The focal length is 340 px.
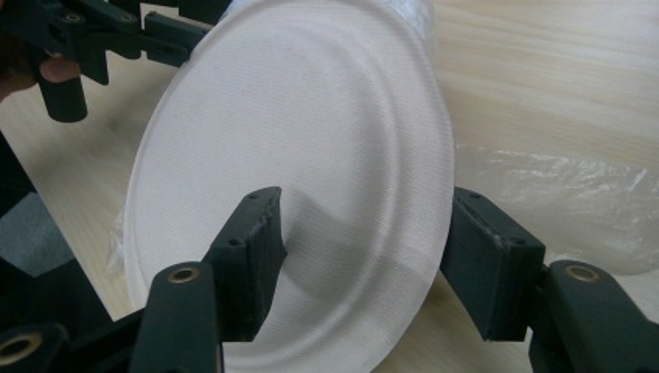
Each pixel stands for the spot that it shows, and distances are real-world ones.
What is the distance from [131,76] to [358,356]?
1.100 ft

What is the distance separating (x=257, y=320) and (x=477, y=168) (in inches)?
4.52

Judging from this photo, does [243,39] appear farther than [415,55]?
Yes

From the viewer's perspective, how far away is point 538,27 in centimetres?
17.3

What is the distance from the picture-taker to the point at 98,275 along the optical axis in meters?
0.196

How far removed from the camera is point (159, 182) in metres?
0.163

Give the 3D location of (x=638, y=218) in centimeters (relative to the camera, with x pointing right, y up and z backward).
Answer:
(10.7, -1.1, -11.6)

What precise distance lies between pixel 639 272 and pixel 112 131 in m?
0.333

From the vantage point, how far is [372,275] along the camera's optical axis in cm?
8.6

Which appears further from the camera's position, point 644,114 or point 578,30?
point 578,30

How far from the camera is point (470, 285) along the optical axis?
0.079 metres

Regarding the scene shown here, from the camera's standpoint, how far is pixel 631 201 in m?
0.119

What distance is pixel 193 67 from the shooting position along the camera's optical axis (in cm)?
17.3

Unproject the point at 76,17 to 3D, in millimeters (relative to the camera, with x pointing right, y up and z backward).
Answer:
(-123, 82, -164)

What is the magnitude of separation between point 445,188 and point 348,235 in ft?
0.090

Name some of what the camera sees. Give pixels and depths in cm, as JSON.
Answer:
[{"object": "plate", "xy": [296, 187], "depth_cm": 10.6}]

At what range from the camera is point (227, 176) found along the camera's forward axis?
132 mm

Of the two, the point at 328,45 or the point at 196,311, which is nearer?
the point at 196,311
